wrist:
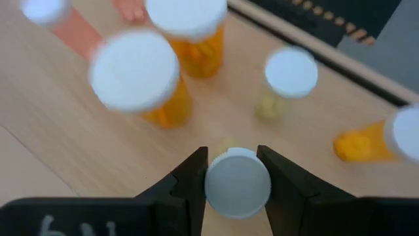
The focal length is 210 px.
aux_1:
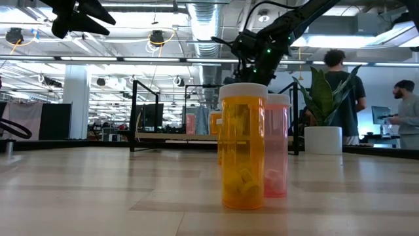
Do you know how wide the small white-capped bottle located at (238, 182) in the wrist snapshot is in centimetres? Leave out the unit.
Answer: 2.7
